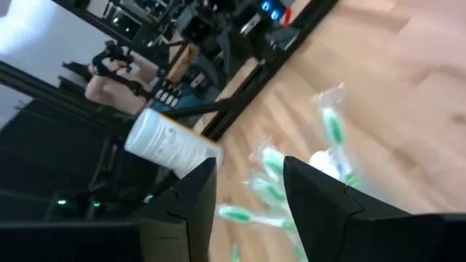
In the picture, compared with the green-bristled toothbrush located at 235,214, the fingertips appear higher.
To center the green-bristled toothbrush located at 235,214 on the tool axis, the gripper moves 0.007 metres left and 0.106 metres down.
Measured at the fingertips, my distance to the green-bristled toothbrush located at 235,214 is 0.142 metres.
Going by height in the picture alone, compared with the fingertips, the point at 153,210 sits lower.
